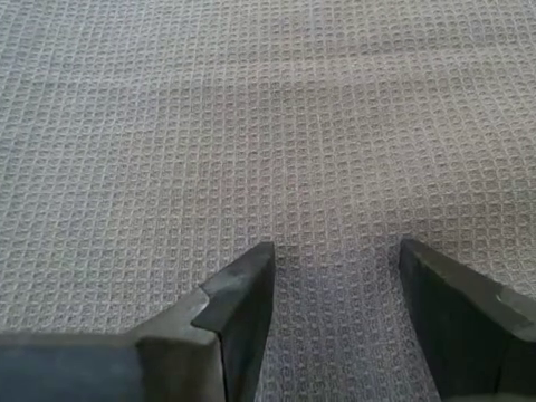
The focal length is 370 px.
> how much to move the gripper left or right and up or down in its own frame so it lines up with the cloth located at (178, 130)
Shift 5.6 centimeters left and 3.4 centimeters up.
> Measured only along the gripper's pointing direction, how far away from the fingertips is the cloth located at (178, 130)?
3.8 centimeters forward.
